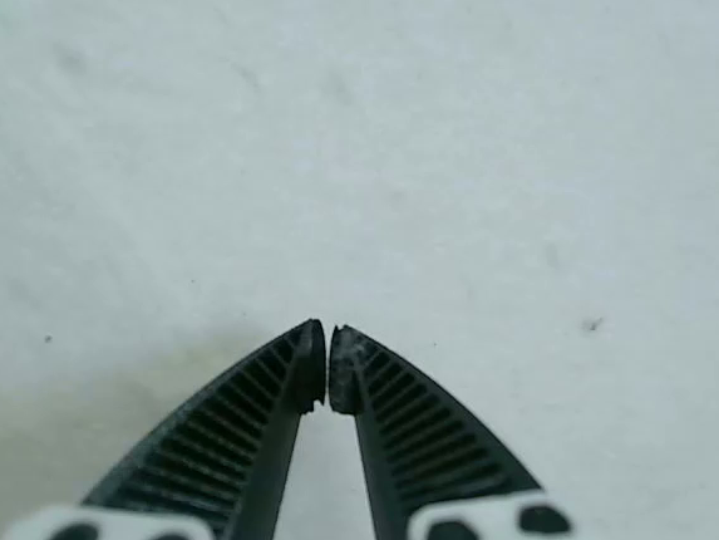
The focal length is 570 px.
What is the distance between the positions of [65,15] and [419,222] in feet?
0.351

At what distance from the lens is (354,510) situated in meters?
0.151

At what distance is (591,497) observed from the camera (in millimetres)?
170

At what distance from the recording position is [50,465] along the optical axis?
5.36 inches

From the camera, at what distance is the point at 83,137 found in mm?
143

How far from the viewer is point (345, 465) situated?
0.151 metres

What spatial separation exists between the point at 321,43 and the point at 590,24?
88 millimetres

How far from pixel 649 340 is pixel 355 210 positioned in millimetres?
101

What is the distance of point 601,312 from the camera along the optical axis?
175 mm

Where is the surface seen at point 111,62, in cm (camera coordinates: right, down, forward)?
(-6.4, -5.3, 14.6)

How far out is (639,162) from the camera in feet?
0.601

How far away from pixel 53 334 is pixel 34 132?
0.050 meters

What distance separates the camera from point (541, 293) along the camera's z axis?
17.0cm

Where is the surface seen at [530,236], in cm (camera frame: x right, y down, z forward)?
(5.1, -1.0, 17.1)

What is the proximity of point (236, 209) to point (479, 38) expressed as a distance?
0.089 metres

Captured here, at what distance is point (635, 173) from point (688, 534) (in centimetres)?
11.2

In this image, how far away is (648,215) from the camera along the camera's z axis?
0.182 metres

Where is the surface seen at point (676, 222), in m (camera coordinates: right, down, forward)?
(0.101, -0.015, 0.185)
